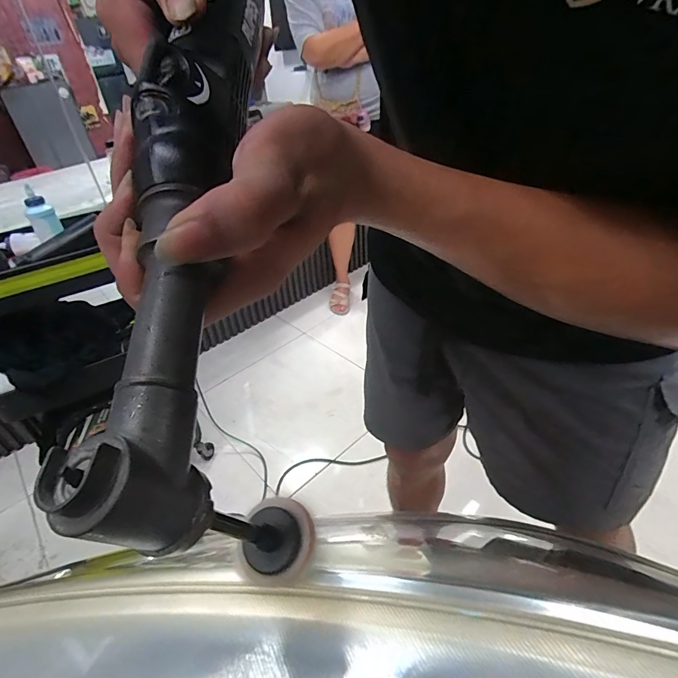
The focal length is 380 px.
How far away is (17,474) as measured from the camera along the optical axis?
1230mm

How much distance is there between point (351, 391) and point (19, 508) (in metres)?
1.214

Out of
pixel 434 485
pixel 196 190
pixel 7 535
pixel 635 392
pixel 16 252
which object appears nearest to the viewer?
pixel 196 190

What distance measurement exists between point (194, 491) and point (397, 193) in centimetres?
16.2

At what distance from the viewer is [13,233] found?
0.872 metres

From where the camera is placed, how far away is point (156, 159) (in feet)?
0.476

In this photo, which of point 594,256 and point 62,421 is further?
point 62,421

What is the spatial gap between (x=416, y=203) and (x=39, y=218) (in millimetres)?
956

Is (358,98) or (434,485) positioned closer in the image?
(434,485)

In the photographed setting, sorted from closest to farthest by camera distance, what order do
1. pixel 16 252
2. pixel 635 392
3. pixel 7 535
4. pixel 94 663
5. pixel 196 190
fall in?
pixel 196 190
pixel 94 663
pixel 635 392
pixel 16 252
pixel 7 535

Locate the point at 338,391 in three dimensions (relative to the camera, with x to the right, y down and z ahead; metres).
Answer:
(-0.009, 0.211, 1.522)

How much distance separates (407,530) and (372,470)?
110.1cm

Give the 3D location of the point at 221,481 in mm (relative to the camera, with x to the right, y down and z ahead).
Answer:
(-399, 479, 1243)

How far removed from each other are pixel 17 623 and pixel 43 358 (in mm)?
840

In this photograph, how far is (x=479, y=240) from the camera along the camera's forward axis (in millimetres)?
209

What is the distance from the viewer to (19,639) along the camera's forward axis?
186mm

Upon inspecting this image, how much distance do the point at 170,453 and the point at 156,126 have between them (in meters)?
0.124

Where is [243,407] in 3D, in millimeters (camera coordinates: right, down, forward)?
(-381, 269, 1461)

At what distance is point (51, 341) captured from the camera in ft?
2.776

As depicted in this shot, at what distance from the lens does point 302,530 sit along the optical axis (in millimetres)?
181

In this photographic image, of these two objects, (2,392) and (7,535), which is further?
(7,535)

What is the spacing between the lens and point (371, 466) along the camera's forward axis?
51.04 inches

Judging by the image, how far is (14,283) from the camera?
0.734 metres
